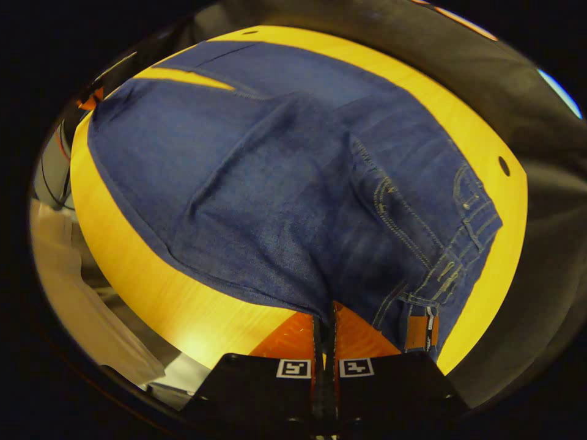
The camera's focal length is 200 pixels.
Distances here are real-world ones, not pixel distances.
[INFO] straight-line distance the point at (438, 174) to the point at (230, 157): 25 centimetres
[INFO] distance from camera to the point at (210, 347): 16 centimetres
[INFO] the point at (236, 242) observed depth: 18 centimetres
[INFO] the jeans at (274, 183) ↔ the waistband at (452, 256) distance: 23 centimetres
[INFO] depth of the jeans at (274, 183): 19 centimetres
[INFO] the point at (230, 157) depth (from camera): 19 centimetres
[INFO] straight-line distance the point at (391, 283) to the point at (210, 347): 21 centimetres
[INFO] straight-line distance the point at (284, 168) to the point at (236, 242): 9 centimetres
